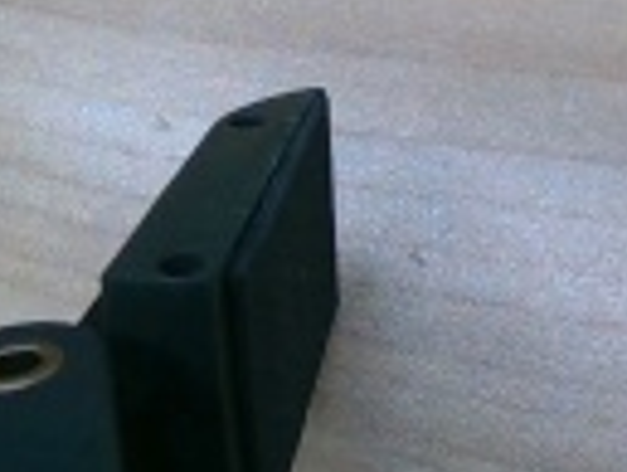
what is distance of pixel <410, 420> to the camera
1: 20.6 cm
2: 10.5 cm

2

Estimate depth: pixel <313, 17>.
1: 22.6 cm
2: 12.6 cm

2

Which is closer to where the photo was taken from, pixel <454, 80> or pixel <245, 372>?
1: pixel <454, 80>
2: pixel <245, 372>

2

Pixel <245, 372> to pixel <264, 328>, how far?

0.4 cm

